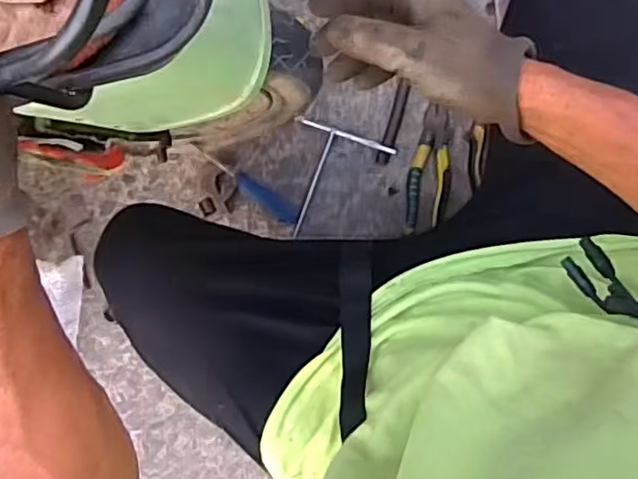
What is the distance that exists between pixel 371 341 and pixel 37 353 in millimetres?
287

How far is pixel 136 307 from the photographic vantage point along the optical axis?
661mm

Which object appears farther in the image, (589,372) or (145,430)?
(145,430)

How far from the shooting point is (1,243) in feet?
0.97

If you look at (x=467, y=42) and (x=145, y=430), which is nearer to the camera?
(x=467, y=42)

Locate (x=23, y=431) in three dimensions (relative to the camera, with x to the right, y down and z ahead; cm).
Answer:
(-15.3, 10.0, 32.8)

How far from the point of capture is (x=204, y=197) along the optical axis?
899mm

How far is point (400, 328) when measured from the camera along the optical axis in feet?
1.74

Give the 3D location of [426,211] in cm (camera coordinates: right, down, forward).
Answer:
(14.5, -3.8, 85.2)

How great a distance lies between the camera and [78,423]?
0.35 m

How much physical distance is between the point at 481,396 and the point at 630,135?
184mm

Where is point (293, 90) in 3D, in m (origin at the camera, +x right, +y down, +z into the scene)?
(-0.028, -0.165, 0.702)

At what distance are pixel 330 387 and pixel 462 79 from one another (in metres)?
0.30

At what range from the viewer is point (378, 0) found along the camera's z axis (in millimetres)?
428

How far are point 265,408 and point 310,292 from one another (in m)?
0.11

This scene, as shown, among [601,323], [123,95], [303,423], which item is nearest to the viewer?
[601,323]

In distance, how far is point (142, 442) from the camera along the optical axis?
941 mm

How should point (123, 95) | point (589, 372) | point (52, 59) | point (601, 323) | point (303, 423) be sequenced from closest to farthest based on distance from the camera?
point (52, 59) < point (589, 372) < point (601, 323) < point (303, 423) < point (123, 95)

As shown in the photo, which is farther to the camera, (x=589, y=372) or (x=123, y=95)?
(x=123, y=95)

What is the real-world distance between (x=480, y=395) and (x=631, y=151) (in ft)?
0.58

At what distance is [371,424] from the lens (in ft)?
1.37

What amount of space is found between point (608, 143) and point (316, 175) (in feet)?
1.71

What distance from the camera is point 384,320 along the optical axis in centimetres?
54.6
